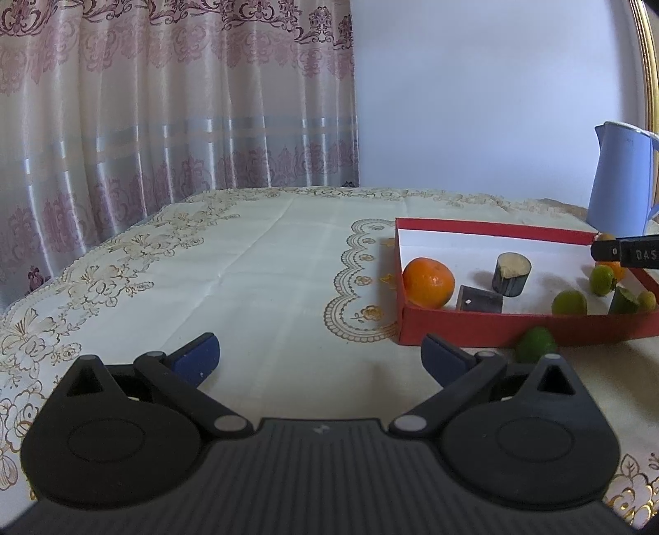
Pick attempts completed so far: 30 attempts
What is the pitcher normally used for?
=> holding and pouring liquids
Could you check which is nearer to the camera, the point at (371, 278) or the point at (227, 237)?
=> point at (371, 278)
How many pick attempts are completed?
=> 30 attempts
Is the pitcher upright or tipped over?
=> upright
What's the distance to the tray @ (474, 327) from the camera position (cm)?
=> 19.0
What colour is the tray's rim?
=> red
